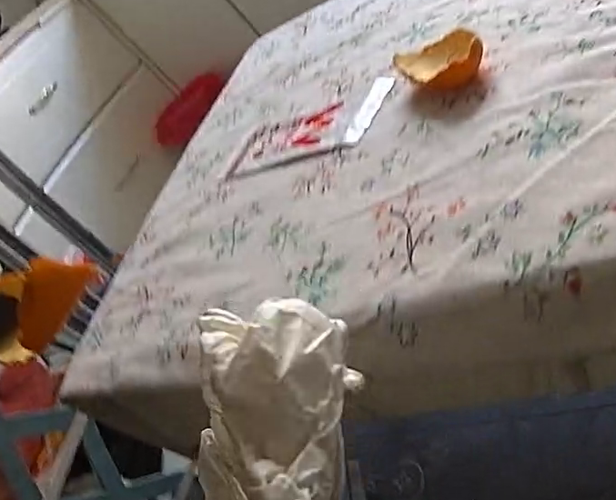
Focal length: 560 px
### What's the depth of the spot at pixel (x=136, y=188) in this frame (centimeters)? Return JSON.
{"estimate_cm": 157.7}

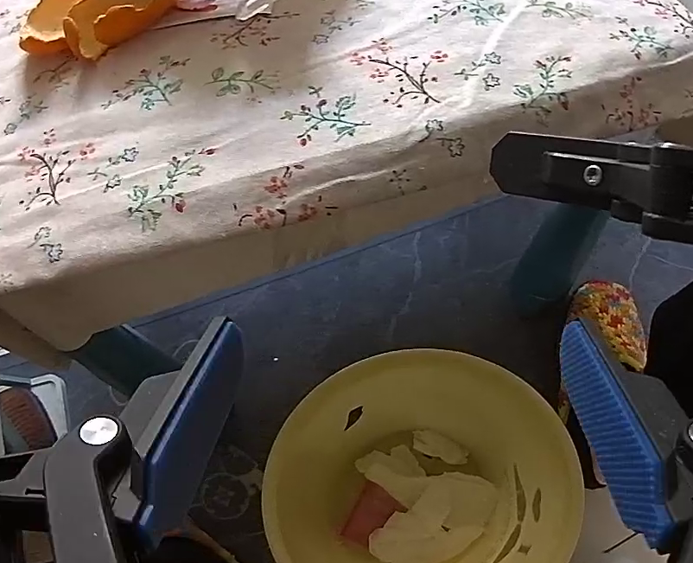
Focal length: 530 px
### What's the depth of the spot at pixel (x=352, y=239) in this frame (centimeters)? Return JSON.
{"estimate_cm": 26.9}

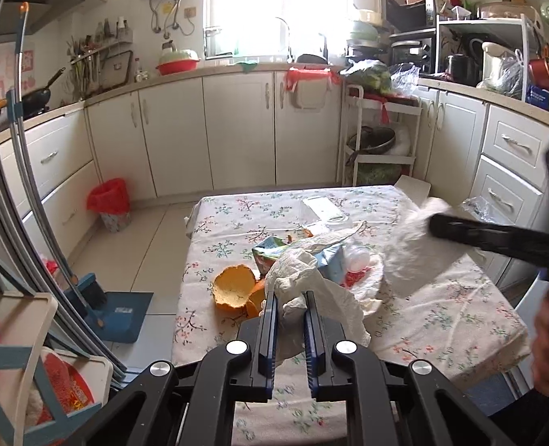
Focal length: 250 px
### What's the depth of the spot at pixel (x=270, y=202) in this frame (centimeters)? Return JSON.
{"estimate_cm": 55.1}

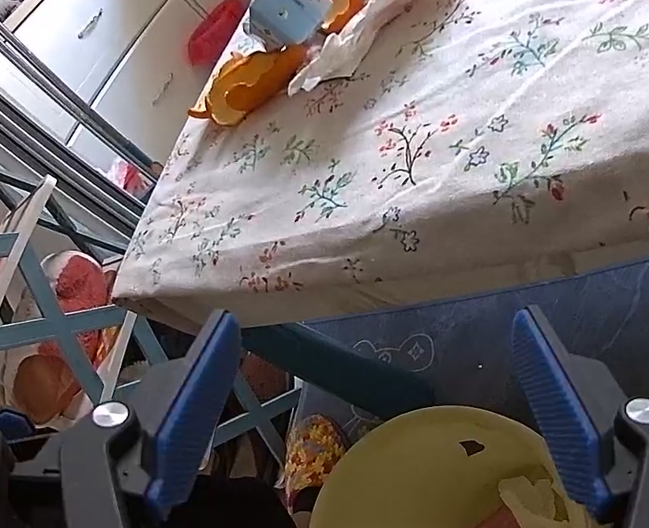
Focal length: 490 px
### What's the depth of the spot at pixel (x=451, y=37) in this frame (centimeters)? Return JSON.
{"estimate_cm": 25.9}

